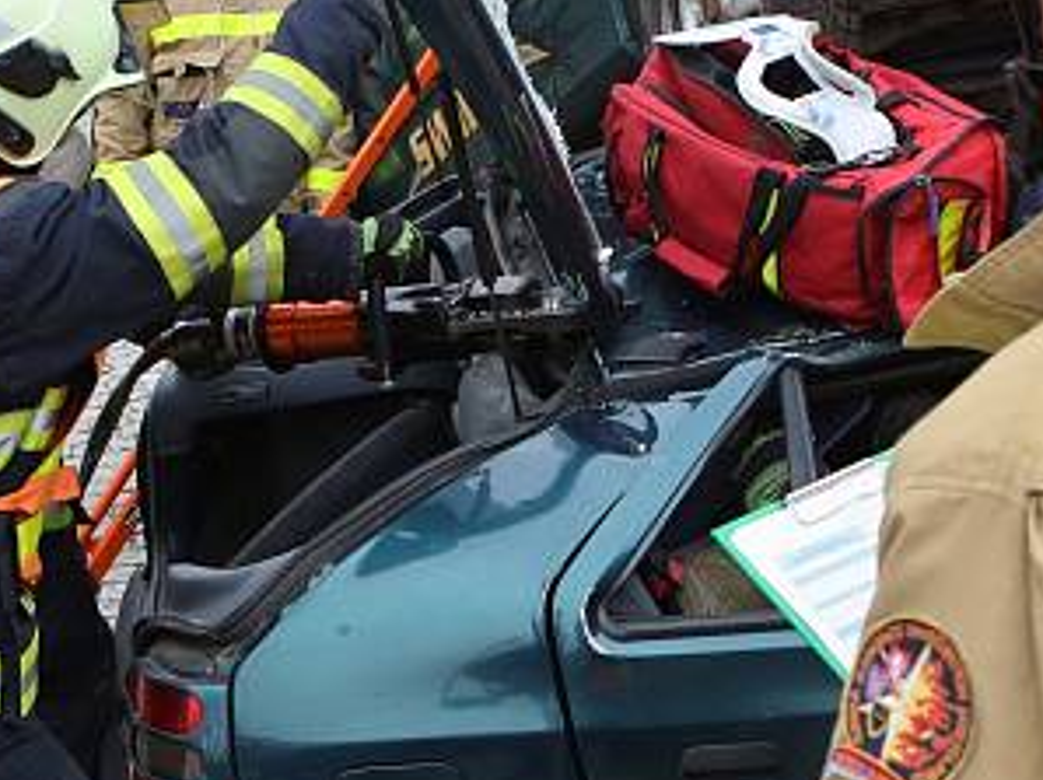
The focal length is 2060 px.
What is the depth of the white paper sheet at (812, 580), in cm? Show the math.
Edges: (844, 468), (844, 681)
Physical size: about 24.7 cm
Apparent size = 681 - 468 = 213 px
Depth = focal length * physical size / apparent size = 2060 * 24.7 / 213 = 238.9 cm
